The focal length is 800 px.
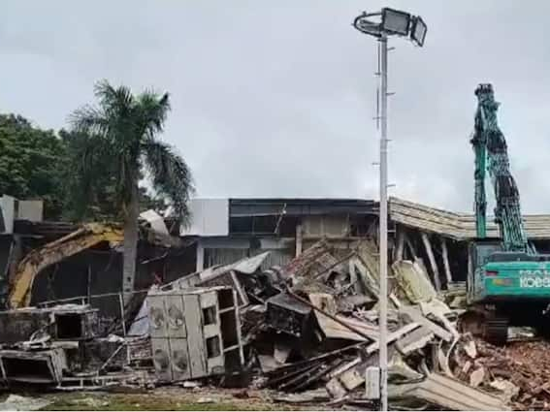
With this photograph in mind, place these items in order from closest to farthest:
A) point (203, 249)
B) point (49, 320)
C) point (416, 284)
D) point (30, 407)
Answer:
point (30, 407) < point (49, 320) < point (416, 284) < point (203, 249)

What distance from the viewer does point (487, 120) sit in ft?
75.0

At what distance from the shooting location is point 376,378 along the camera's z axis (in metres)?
8.58

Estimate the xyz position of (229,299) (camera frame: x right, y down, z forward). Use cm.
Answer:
(-86, 176, 1523)

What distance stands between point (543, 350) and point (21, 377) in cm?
1060

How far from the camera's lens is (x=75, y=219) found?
2458 cm

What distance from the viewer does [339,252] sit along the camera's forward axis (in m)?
24.8

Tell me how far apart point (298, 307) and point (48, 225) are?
1624 centimetres

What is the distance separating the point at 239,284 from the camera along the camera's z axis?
17.7m

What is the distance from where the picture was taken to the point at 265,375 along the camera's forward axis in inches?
565

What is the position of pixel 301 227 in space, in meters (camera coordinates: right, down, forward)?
(0.91, 0.74, 27.96)

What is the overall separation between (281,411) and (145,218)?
16482mm

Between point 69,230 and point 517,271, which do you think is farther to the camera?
point 69,230

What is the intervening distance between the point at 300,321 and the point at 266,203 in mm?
13470

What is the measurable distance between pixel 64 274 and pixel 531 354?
707 inches

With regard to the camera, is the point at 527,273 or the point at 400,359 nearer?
the point at 400,359

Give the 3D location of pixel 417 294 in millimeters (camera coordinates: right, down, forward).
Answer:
(3538, 2191, 19977)

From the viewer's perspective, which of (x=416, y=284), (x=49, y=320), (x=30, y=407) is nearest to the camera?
(x=30, y=407)

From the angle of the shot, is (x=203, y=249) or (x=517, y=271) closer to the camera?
(x=517, y=271)

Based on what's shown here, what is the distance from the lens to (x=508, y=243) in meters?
21.4

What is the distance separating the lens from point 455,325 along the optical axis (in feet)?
55.0

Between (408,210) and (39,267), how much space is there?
1284 centimetres

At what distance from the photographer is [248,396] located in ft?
42.0
